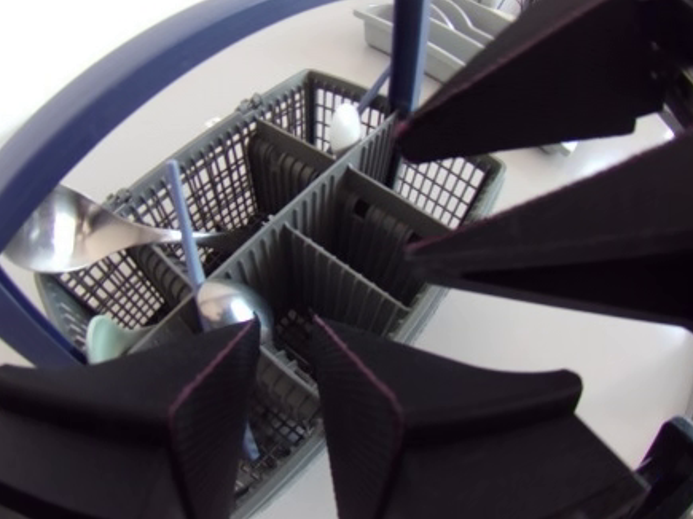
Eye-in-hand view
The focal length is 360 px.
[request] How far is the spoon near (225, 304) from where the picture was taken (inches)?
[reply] 5.0 inches.
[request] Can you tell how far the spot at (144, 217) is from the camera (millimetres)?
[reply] 172 millimetres.
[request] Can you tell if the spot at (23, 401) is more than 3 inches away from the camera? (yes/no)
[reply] No.
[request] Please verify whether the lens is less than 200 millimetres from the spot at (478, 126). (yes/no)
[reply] Yes.
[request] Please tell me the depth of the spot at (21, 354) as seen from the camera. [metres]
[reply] 0.063 metres.
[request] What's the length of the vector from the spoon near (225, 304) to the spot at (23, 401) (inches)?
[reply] 3.8 inches.
